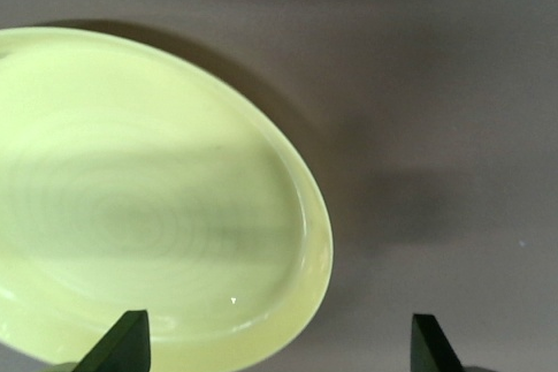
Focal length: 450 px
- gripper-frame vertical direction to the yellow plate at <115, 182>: up
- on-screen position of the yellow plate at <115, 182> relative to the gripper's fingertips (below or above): above
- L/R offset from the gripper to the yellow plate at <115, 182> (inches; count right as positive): -3
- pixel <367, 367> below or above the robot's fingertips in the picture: below
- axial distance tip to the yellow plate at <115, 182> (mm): 29
